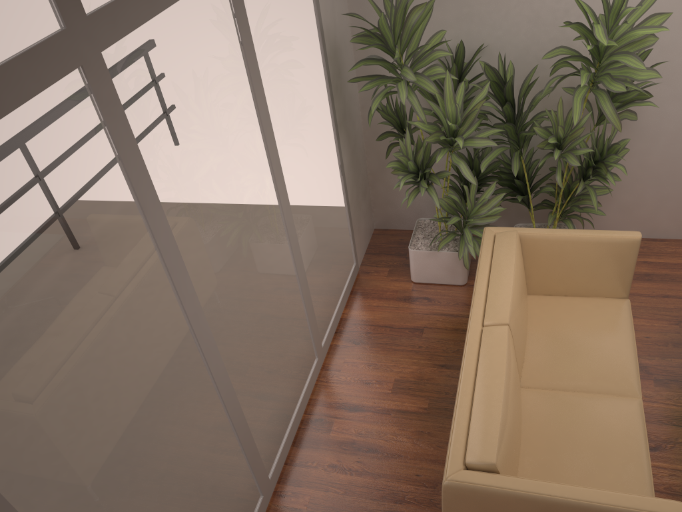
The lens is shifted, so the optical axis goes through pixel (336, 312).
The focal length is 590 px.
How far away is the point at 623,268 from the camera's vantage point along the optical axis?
3371 mm

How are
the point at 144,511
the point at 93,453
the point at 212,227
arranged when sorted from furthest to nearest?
the point at 212,227 > the point at 144,511 > the point at 93,453

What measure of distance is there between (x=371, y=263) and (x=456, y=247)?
2.50 ft

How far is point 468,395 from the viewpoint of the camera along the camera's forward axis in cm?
260

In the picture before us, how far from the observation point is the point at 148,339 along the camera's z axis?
2067 mm

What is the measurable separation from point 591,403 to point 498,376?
67 centimetres

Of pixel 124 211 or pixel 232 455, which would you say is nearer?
pixel 124 211

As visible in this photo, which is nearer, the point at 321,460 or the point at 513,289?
the point at 513,289

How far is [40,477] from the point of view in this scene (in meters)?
1.63

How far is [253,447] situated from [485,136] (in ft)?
7.32

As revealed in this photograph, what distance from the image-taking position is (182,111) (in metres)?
2.16

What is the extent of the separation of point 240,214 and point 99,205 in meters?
0.94

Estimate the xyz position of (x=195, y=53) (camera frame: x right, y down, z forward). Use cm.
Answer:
(-53, -98, 221)

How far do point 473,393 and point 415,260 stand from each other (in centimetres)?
187

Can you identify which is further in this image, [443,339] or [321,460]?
[443,339]

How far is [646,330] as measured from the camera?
3.79 meters

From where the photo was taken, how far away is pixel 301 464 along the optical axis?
341 centimetres

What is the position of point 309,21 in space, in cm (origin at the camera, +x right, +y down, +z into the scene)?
(-15, -163, 328)

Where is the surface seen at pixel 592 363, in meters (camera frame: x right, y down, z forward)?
(1.36, 0.26, 3.12)

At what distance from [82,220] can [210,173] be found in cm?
77

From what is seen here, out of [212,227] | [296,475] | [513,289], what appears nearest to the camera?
[212,227]

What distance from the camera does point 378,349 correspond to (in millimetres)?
4013

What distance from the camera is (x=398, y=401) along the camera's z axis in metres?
3.65
